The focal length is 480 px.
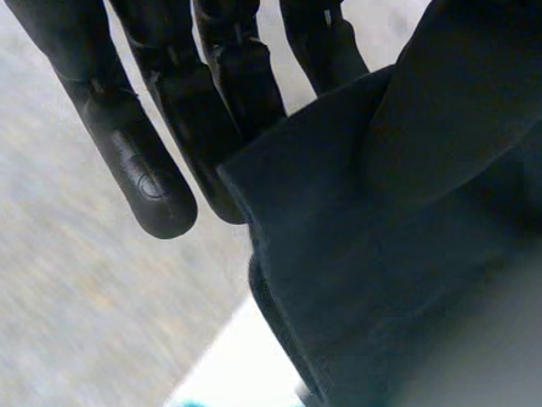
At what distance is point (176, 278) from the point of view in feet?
1.95

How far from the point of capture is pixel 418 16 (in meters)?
0.65

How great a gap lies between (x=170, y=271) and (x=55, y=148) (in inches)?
7.74

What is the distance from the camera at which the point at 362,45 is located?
63.6 centimetres

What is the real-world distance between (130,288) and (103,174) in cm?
14.1

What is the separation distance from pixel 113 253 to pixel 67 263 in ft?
0.17

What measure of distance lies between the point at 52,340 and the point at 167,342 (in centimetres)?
13.2

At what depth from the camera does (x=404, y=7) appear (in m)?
0.65

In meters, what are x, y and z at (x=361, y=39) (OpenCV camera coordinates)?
(0.120, -0.217, 0.636)

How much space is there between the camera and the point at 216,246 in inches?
23.69

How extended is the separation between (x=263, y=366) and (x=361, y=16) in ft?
1.51

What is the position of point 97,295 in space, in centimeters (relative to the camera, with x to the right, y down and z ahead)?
(-20.7, 11.1, 57.6)

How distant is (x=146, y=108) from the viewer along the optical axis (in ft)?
1.93

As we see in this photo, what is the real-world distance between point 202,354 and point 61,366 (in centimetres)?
16.6

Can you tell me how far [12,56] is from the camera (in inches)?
22.06

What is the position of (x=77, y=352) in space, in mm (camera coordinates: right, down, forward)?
(-232, 179, 572)

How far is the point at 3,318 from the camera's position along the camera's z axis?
1.829 feet

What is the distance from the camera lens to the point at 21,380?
561 mm
